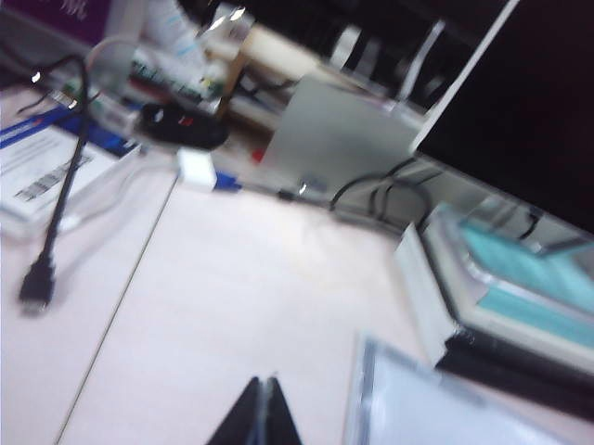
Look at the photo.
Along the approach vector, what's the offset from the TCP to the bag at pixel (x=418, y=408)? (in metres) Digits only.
0.199
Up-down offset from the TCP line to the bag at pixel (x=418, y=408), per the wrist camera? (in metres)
down 0.264
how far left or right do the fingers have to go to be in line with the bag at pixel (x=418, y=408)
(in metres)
right 0.113
